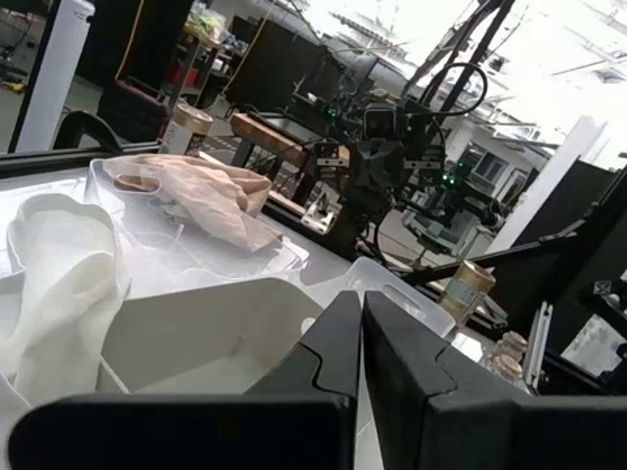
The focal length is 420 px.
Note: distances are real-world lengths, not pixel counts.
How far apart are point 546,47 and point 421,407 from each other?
16.108 feet

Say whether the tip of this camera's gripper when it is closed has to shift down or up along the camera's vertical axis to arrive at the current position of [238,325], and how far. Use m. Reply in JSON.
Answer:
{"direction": "down", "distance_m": 0.056}

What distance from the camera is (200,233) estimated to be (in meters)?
0.557

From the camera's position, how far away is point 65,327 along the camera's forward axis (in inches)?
7.13

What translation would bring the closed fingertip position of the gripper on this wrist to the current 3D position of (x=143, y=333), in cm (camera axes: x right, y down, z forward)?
(-12.0, 4.2, 15.8)

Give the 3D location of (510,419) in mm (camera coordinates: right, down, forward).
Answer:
(18, 17, 37)

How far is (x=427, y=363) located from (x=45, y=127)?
2.653 meters

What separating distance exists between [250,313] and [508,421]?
331 millimetres

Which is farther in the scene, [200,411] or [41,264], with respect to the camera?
[41,264]

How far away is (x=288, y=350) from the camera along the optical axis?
359mm

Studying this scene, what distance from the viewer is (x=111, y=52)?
3.536m

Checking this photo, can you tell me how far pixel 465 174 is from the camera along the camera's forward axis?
2154 mm

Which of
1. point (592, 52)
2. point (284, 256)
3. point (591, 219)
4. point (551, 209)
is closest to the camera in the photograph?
point (284, 256)

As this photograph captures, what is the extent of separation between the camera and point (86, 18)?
2068 mm

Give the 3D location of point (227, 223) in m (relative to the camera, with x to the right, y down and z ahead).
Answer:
(-0.107, -0.014, 0.534)

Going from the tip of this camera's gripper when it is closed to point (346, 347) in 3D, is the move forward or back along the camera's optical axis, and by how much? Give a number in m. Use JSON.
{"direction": "back", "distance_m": 0.036}

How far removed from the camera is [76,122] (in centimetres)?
63.4

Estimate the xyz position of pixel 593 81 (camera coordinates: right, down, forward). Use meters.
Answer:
(2.680, -1.468, 3.939)

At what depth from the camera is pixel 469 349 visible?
26.74 inches

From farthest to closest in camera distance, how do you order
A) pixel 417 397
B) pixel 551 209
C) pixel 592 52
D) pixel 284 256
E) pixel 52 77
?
pixel 592 52 → pixel 551 209 → pixel 52 77 → pixel 284 256 → pixel 417 397

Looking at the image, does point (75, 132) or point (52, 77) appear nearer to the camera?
point (75, 132)

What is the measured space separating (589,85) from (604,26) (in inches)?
20.10

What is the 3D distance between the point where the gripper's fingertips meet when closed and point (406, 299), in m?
0.612

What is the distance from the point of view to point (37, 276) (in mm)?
170

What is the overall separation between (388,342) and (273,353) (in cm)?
30.4

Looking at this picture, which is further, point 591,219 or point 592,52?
point 592,52

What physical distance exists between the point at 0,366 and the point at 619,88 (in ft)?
16.298
